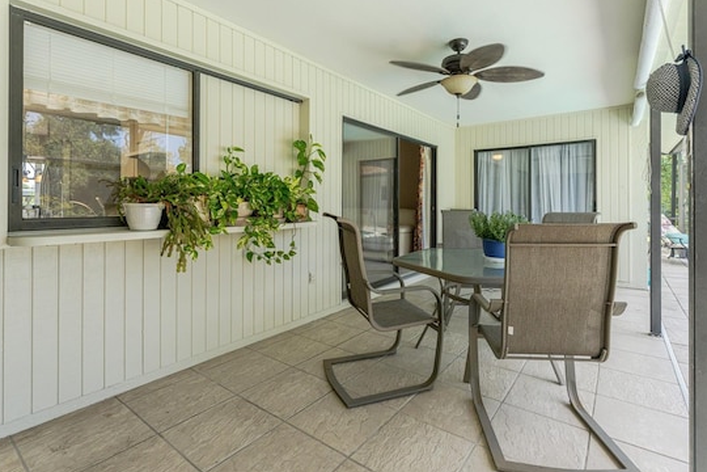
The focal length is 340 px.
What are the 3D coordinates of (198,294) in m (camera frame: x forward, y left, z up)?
(2.55, 1.15, -0.43)

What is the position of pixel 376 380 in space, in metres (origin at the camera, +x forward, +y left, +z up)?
(2.31, -0.16, -0.96)

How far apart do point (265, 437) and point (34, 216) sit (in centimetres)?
171

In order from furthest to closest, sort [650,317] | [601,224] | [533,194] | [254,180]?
[533,194] > [650,317] > [254,180] > [601,224]

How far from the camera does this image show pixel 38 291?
1854mm

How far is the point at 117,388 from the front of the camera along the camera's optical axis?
217 cm

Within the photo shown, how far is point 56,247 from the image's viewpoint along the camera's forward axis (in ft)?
6.24

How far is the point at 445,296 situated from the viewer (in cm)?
343

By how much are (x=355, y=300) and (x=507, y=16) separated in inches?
91.9

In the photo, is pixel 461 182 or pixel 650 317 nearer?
pixel 650 317

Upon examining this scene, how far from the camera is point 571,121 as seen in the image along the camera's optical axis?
493 centimetres

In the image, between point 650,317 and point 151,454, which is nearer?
point 151,454

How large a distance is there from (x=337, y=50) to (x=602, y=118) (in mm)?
4080

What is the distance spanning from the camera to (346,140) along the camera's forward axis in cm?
381

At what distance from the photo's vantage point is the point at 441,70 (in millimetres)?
2633

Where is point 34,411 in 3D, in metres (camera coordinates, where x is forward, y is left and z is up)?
(1.88, 1.71, -0.93)

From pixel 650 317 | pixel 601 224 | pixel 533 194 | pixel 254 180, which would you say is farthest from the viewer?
pixel 533 194

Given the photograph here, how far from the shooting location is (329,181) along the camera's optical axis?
138 inches

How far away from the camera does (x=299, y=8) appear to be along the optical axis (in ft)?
7.80

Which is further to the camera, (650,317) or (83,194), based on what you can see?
(650,317)

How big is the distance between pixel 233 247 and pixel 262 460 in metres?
1.57

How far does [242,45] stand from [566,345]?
3.01 m

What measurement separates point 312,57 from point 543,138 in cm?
391
